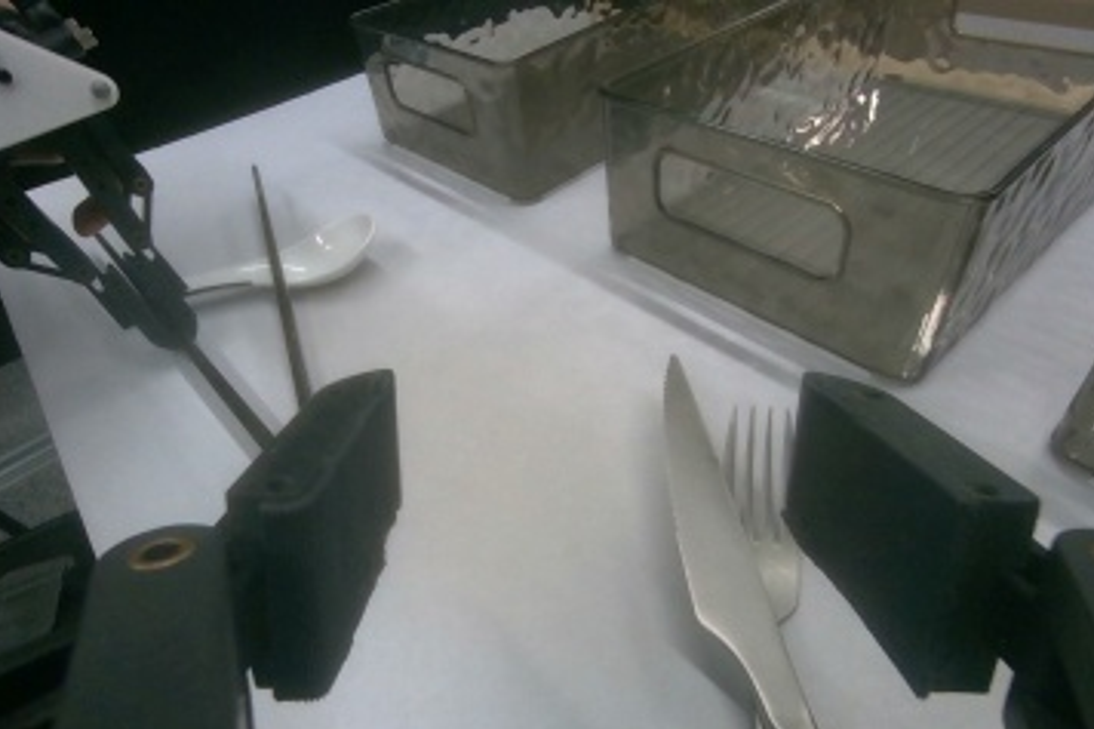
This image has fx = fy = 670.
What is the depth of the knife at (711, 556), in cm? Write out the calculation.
True span ~ 2.0 cm
Edges: (682, 567), (749, 543)
Span in the image = sqrt((749 - 682)**2 + (567 - 543)**2) = 71 px
Distance from the camera = focal length * true span / span in the image = 670 * 2.0 / 71 = 18.9 cm
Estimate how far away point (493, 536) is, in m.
0.213
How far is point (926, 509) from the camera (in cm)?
7.2
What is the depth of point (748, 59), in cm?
33.3
